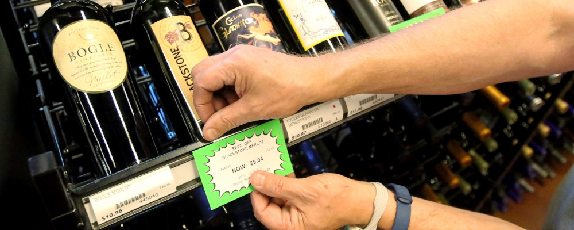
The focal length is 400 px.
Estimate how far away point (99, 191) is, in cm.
33.4
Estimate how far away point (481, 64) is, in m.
0.447
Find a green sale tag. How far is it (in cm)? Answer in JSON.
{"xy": [241, 162], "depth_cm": 38.1}
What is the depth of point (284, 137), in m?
0.405
